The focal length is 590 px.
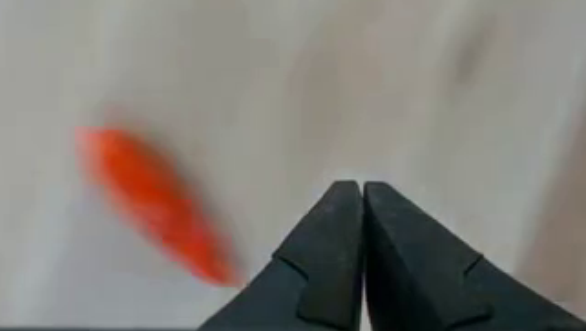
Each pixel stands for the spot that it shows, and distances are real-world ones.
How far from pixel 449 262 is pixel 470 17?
111 millimetres

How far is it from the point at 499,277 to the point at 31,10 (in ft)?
0.450

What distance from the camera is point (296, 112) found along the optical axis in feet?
0.551

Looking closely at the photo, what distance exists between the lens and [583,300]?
0.630ft

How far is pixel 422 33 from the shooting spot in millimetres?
165

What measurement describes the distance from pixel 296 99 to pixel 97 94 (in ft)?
0.179

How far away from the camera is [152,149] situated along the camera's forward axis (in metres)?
0.167

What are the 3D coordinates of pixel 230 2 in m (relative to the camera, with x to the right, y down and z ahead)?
(-0.017, -0.044, 0.158)

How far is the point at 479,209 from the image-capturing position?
0.181m

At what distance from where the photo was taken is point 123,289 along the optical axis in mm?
177

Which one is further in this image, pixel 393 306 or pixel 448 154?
pixel 448 154

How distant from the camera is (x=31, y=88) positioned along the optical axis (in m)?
0.160

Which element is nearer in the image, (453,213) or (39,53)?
(39,53)

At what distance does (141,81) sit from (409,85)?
2.97 inches

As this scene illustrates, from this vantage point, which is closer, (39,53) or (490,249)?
(39,53)

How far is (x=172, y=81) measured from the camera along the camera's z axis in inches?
6.41

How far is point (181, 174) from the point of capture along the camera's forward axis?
17.0cm

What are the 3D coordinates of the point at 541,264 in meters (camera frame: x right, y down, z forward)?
(0.078, 0.031, 0.187)

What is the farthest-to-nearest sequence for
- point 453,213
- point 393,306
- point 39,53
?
point 453,213, point 39,53, point 393,306

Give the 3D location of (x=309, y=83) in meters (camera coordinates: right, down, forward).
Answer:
(0.005, -0.023, 0.166)

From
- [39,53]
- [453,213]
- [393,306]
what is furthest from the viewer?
[453,213]

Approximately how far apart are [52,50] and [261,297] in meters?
0.120

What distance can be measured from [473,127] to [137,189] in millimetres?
98
